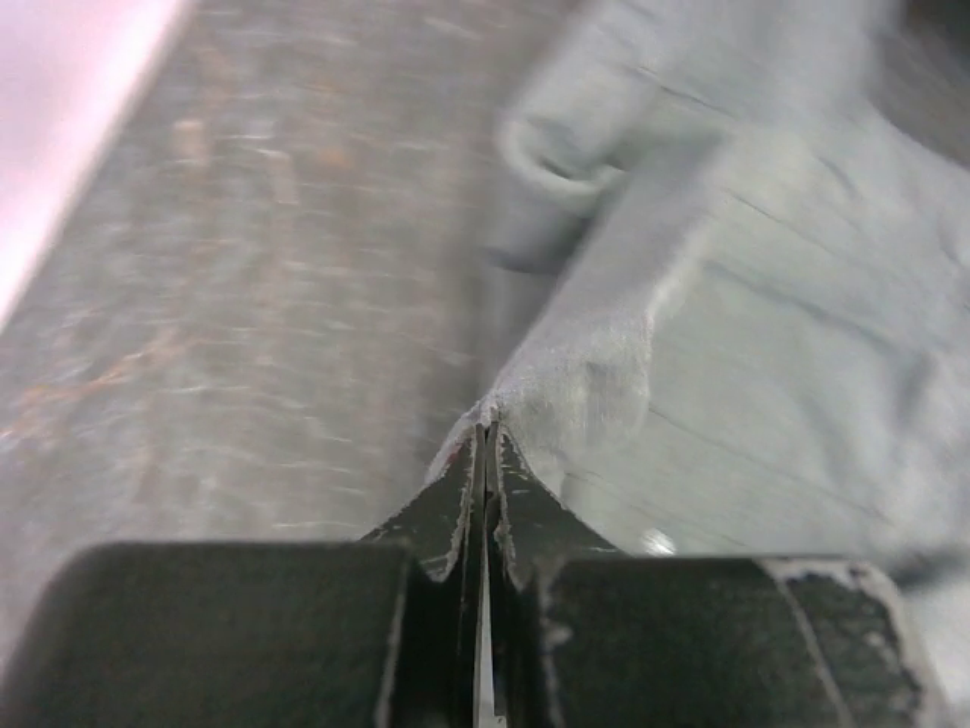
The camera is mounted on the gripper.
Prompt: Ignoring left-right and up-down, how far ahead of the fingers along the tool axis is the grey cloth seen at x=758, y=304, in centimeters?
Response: About 12.7 centimeters

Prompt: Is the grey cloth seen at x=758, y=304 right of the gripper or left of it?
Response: Right

